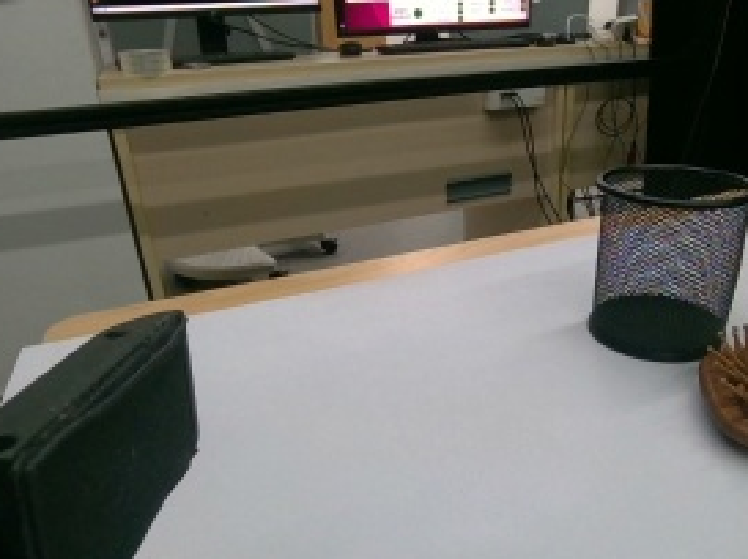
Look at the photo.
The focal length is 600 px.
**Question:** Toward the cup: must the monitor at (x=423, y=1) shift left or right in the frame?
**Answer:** right

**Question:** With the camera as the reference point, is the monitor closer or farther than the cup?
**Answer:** farther

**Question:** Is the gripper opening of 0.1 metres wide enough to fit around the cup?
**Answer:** yep

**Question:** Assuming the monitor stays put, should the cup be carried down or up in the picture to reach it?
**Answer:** up

